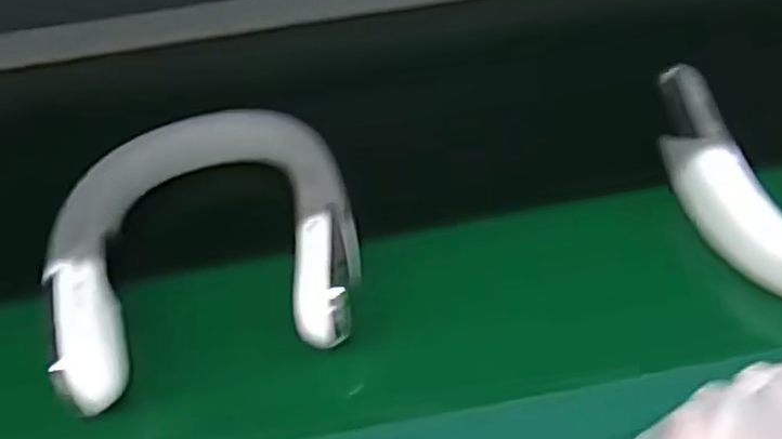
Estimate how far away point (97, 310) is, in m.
0.453
